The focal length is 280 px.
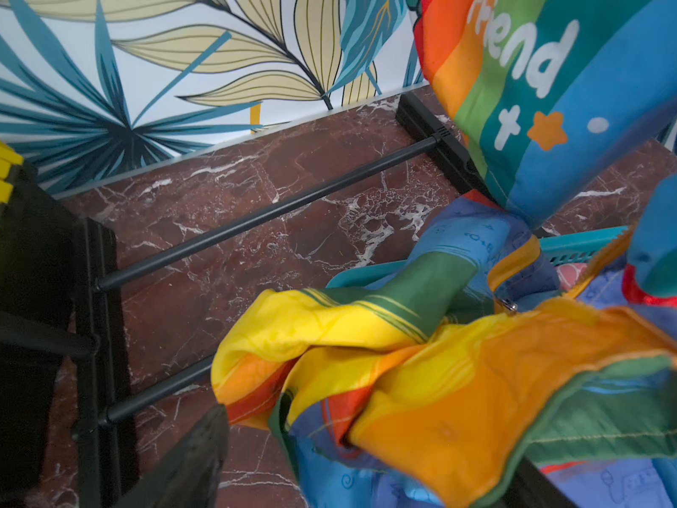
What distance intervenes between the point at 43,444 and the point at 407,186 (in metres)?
0.553

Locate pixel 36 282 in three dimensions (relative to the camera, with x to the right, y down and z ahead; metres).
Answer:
(-0.348, 0.031, 0.332)

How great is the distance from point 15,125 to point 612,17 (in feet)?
2.190

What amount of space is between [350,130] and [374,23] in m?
0.170

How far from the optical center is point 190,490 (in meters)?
0.072

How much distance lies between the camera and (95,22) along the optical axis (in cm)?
37.2

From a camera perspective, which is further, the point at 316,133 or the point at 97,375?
the point at 316,133

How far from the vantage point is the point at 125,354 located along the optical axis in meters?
0.361

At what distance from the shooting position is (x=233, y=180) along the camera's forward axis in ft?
1.597

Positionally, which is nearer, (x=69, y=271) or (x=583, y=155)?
(x=583, y=155)

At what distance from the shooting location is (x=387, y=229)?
42.9 centimetres

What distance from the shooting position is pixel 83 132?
0.461m

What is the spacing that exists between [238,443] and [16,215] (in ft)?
1.146

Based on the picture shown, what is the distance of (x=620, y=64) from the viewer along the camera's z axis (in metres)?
0.111

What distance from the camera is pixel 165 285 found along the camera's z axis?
40.4cm

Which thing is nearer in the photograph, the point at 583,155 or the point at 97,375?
the point at 583,155

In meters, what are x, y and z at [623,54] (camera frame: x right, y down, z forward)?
(0.111, -0.072, 0.109)

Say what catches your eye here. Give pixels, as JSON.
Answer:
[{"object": "striped jacket", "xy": [441, 386]}]
